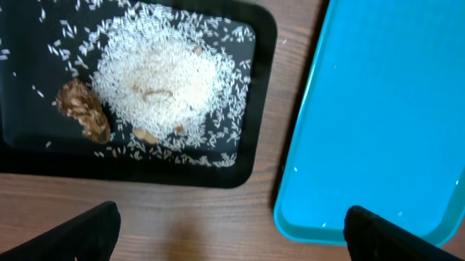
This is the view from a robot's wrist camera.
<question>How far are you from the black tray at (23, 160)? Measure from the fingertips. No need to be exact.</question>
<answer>approx. 255 millimeters</answer>
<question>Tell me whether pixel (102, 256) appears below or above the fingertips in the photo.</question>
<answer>below</answer>
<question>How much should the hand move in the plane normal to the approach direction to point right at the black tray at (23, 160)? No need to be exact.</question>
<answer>left: 213 millimeters / down: 59 millimeters</answer>
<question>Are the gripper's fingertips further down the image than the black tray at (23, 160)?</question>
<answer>yes</answer>
